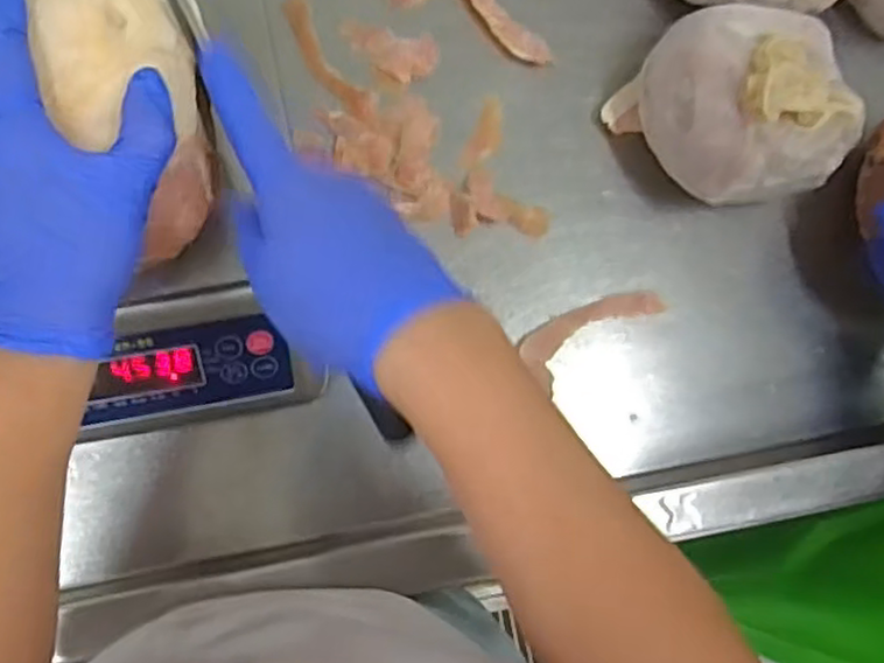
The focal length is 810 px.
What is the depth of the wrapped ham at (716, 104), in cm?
53.9
